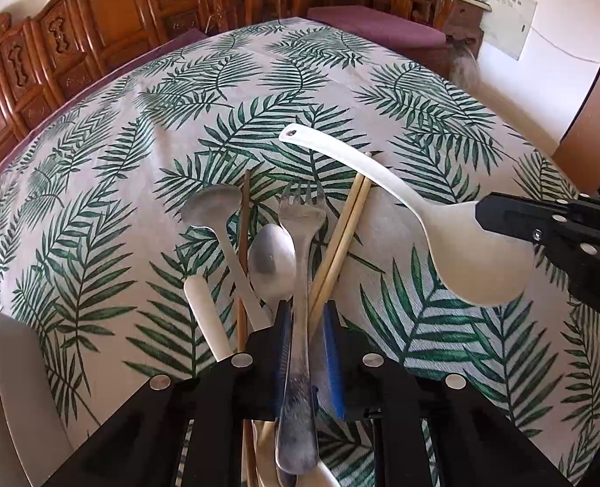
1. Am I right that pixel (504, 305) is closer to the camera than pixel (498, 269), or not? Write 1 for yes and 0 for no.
0
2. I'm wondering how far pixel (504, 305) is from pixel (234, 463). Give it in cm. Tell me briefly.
Close to 17.3 centimeters.
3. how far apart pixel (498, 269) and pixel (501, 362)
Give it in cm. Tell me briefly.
6.2 centimeters
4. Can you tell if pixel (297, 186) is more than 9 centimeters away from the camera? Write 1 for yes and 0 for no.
1
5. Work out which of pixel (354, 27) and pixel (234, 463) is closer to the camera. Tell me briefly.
pixel (234, 463)
